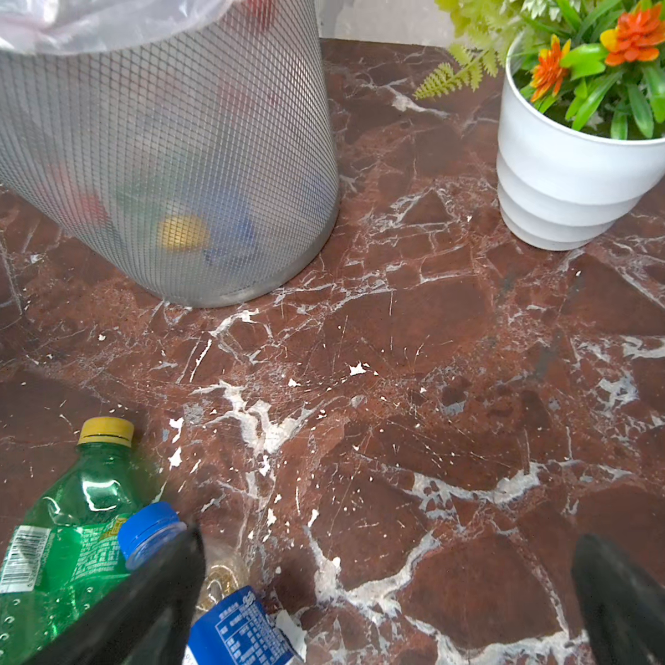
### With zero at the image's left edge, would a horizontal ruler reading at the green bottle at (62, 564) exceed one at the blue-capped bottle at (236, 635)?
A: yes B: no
B

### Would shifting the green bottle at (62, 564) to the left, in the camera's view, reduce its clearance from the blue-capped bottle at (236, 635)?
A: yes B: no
B

